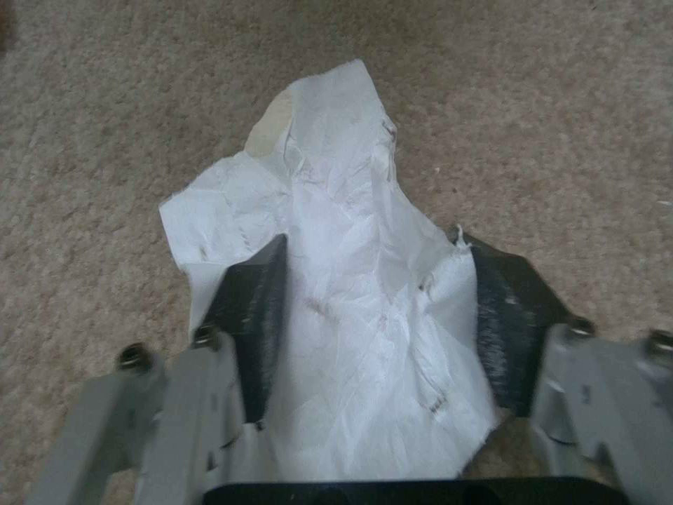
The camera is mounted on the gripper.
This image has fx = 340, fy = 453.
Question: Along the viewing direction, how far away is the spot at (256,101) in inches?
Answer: 6.4 inches

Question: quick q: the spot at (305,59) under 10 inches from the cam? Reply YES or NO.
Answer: YES

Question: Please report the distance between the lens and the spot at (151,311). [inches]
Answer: 5.4 inches

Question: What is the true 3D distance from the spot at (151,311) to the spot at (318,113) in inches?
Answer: 3.6 inches

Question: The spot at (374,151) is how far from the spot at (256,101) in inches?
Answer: 2.5 inches

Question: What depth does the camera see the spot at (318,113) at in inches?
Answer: 5.5 inches

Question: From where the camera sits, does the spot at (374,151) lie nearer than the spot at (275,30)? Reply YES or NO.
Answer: YES

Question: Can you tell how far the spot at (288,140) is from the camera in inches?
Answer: 5.3 inches

